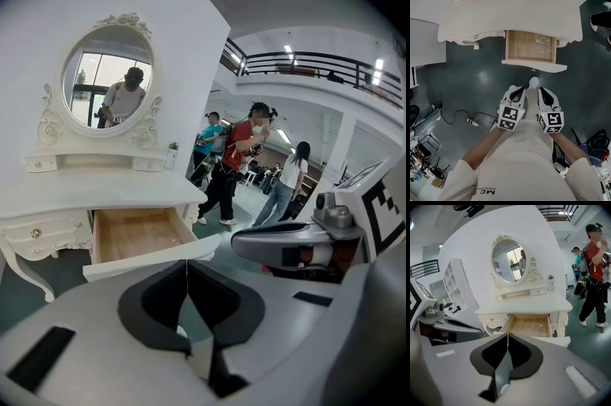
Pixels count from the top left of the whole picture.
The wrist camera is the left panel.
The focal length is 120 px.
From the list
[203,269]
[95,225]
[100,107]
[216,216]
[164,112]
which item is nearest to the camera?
[203,269]

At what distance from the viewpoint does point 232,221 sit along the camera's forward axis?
1.984 metres

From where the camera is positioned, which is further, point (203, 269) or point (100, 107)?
point (100, 107)

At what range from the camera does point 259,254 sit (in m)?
0.112

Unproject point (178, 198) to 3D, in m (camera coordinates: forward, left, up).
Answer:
(0.468, 0.096, 0.018)

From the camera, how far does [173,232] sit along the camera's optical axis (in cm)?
48.6

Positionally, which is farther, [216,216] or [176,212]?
[216,216]

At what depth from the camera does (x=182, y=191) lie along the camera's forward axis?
53.6cm

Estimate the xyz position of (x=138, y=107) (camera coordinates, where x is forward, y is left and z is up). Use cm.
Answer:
(47.8, 32.7, 51.8)

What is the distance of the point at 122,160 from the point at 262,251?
71.6 cm

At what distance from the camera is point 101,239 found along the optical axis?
0.306m

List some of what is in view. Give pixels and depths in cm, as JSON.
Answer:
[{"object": "open drawer", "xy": [139, 236], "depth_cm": 39.4}]

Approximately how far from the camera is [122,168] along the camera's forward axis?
53.2 cm

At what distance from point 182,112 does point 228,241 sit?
150.0 cm

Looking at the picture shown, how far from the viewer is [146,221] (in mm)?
470

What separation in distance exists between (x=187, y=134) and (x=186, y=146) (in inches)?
3.35

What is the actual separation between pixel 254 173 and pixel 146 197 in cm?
509.1

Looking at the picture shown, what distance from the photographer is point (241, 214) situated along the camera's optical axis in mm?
2460
